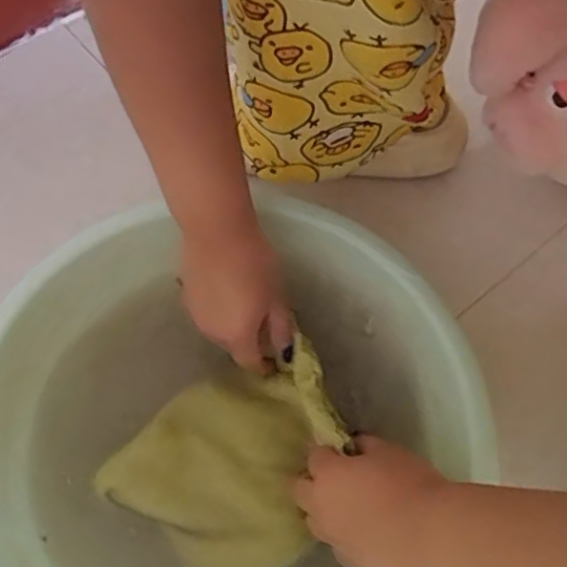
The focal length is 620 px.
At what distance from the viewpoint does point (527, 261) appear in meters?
0.575

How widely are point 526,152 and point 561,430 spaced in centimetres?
22.4

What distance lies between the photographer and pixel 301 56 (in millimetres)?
408

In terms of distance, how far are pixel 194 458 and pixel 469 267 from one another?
0.299 meters

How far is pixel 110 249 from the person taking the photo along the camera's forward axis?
1.517 ft

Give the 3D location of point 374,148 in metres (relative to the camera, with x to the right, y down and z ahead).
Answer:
(0.077, -0.115, 0.526)

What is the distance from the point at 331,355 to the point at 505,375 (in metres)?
0.160

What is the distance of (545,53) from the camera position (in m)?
0.406

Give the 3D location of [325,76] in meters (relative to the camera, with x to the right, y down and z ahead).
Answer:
(0.029, -0.145, 0.429)

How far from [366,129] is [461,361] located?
199 mm

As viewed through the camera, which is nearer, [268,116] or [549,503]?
[549,503]

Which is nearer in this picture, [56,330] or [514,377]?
[56,330]

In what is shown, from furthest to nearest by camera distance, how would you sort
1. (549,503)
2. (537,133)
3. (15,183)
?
(15,183), (537,133), (549,503)

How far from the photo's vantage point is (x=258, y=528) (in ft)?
1.421

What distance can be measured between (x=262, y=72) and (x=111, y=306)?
218 mm

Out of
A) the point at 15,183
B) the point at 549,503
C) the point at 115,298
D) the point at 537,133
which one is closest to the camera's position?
the point at 549,503

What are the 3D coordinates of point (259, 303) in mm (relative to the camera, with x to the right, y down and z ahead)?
(-17, 13, 415)

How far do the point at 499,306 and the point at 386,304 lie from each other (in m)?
0.157

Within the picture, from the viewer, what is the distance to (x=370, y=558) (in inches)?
13.18

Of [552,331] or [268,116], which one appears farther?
[552,331]

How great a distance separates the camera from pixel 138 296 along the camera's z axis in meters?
0.502

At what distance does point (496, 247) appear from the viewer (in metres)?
0.580

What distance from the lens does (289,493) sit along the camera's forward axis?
0.441 m
